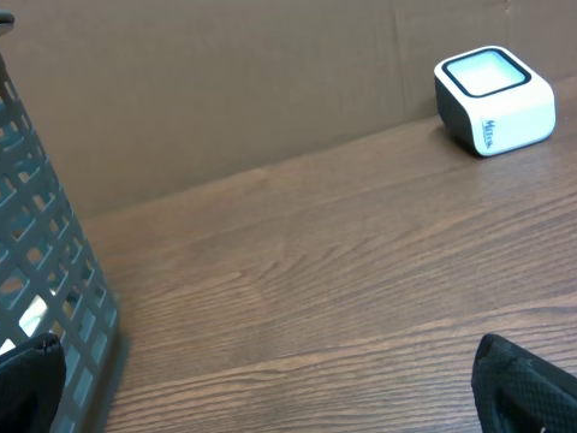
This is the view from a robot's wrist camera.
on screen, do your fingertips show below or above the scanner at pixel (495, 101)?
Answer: The fingertips appear below the scanner at pixel (495, 101) in the frame.
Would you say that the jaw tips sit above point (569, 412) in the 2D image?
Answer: Yes.
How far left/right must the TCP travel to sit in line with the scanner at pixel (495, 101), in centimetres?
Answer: From here, 25.3 centimetres right.
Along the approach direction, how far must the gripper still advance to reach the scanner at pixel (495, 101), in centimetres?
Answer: Around 36.4 centimetres to go.
